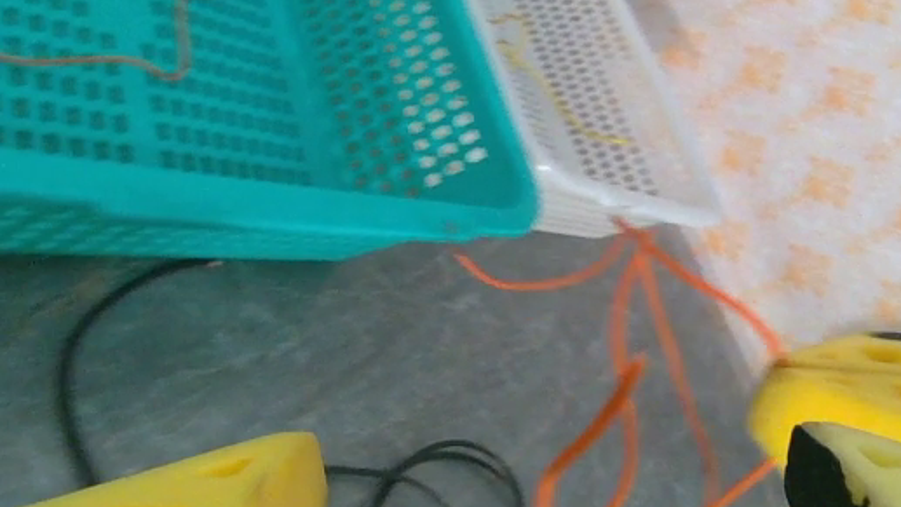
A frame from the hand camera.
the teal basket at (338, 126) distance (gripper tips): 32cm
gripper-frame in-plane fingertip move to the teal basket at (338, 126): 12cm to the left, 5cm down
